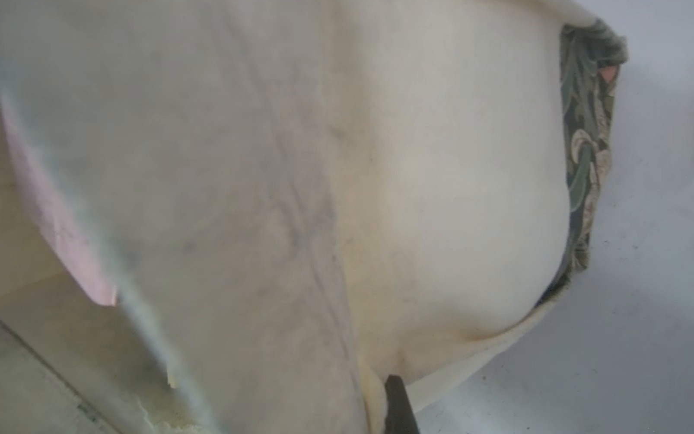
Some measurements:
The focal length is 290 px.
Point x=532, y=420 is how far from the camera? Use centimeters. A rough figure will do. 17 cm
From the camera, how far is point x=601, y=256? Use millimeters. 192 mm
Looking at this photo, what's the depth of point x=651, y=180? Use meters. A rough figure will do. 0.20 m
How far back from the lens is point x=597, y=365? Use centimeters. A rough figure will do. 17 cm
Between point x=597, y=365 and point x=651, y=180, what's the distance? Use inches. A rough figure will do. 5 in
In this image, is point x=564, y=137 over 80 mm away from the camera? yes
